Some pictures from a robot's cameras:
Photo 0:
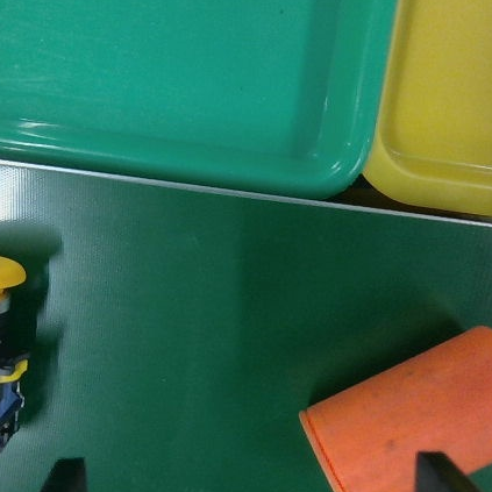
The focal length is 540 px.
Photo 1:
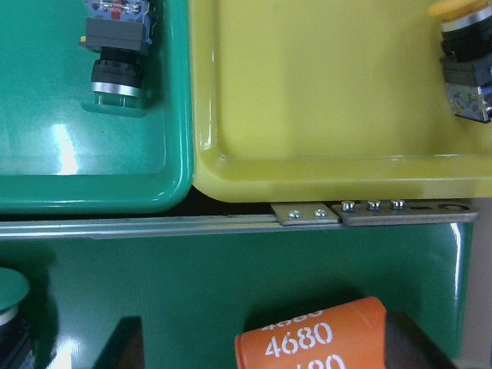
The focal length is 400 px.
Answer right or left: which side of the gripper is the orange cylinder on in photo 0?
right
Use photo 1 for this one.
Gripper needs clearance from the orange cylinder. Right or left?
left
